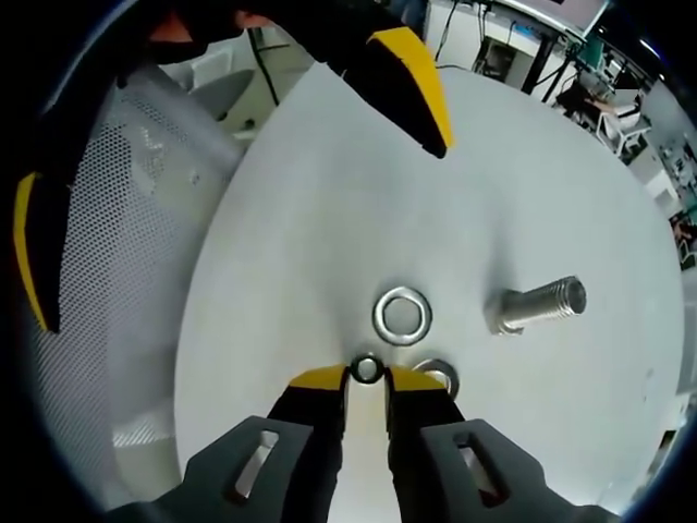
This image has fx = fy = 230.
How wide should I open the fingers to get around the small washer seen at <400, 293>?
It measures about 3.5 centimeters.
